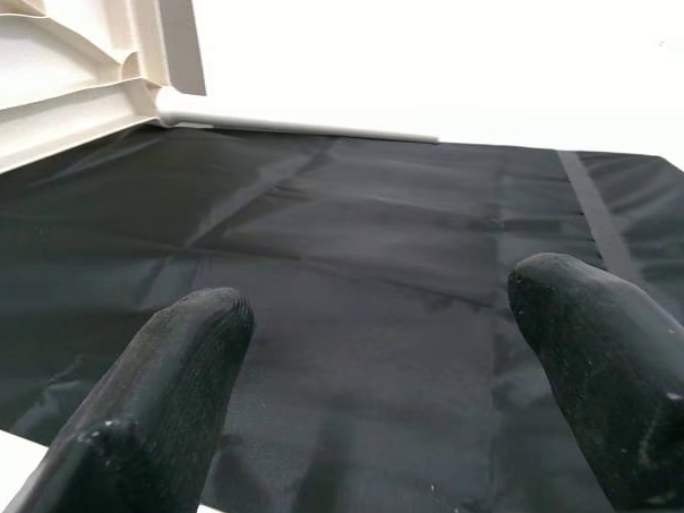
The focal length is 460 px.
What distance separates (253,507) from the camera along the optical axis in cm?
15.3

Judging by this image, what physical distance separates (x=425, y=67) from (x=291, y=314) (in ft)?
1.33

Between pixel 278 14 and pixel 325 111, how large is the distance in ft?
0.42

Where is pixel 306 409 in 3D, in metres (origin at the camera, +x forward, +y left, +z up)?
(0.190, 0.015, -0.063)

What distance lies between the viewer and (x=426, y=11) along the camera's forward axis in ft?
1.66

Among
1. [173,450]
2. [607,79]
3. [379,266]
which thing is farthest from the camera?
[607,79]

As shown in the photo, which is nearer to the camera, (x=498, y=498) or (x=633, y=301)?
(x=633, y=301)

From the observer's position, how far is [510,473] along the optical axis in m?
0.16

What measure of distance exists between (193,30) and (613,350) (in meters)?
0.65

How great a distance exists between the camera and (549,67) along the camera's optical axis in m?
0.50

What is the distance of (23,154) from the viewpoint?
44.5cm

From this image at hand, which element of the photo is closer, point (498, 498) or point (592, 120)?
point (498, 498)

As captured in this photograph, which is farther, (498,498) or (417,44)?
(417,44)

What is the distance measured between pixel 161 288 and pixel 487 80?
0.44 meters

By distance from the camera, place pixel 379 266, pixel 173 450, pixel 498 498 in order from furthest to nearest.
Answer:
pixel 379 266 > pixel 498 498 > pixel 173 450

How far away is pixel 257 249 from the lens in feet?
0.98

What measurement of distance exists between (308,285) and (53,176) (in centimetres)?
30.8

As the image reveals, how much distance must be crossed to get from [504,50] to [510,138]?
0.10 meters

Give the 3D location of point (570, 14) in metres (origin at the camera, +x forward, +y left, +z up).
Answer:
(0.472, -0.237, 0.252)

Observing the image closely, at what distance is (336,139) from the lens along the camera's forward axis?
0.56 meters

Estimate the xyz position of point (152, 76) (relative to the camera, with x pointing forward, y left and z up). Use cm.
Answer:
(59.4, 24.9, 23.6)

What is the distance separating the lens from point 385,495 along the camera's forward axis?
0.16 m

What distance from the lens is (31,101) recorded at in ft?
1.45
